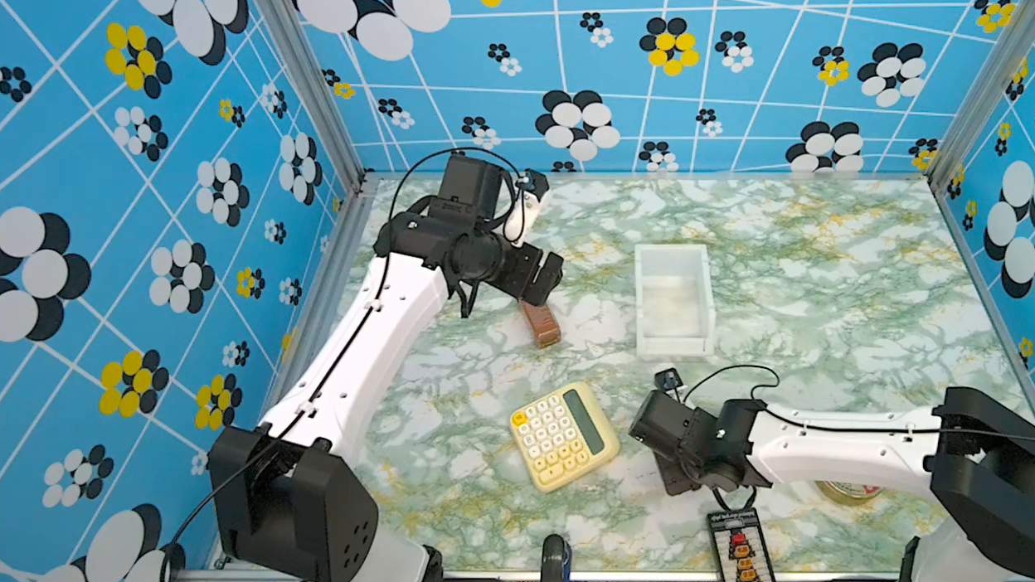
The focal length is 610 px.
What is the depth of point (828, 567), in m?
0.79
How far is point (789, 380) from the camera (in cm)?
94.9
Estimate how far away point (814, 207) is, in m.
1.17
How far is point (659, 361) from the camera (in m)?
0.97
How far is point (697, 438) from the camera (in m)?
0.67
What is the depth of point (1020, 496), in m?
0.45
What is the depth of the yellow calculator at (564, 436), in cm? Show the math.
True size ≈ 12.9 cm
Opposite edges: (523, 456), (605, 415)
Size in the image = √((605 - 523)² + (456 - 415)²) = 92 px
Distance from the camera = focal length · true size / size in the image = 610 · 12.9 / 92 = 85.5 cm
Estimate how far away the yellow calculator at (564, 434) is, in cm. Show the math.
True size ≈ 12.2 cm
Opposite edges: (545, 396), (583, 473)
Size in the image = √((583 - 545)² + (473 - 396)²) = 86 px
Distance from the camera = focal length · true size / size in the image = 610 · 12.2 / 86 = 86.5 cm
